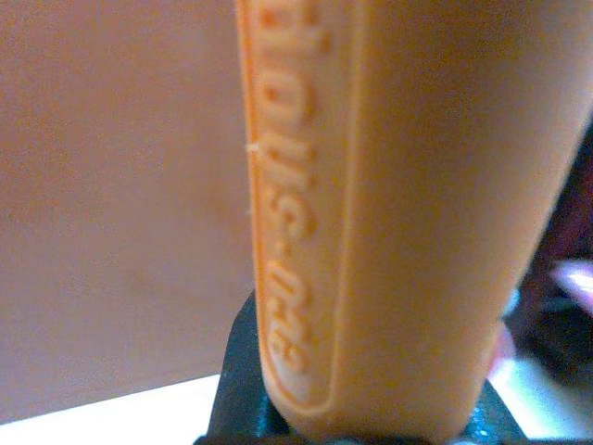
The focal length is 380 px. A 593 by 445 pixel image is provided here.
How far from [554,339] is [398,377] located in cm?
96.3

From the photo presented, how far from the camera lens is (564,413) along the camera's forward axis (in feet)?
2.608

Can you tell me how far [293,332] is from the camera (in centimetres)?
6.4

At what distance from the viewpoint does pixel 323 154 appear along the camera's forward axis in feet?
0.165

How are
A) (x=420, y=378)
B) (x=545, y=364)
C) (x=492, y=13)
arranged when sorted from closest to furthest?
1. (x=492, y=13)
2. (x=420, y=378)
3. (x=545, y=364)

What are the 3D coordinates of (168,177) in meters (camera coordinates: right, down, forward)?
(-0.185, -0.064, 0.524)

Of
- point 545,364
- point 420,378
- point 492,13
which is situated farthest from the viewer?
point 545,364

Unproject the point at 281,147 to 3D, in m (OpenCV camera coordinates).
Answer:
(-0.003, -0.011, 0.053)

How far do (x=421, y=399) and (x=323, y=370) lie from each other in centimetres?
1.7

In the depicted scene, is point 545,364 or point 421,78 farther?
point 545,364

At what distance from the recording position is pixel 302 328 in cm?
6.2

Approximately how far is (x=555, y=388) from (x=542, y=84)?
1013mm

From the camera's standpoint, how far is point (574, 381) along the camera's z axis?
0.819 meters

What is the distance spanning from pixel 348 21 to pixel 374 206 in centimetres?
2.2

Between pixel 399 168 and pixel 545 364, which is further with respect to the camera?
pixel 545 364

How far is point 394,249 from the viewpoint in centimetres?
5.1

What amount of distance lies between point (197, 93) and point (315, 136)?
1.499 ft

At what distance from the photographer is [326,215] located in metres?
0.053

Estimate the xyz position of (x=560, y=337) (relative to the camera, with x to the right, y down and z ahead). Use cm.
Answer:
(56.0, 24.7, 81.8)

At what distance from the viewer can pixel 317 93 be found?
4.8cm

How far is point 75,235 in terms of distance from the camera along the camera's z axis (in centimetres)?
54.1
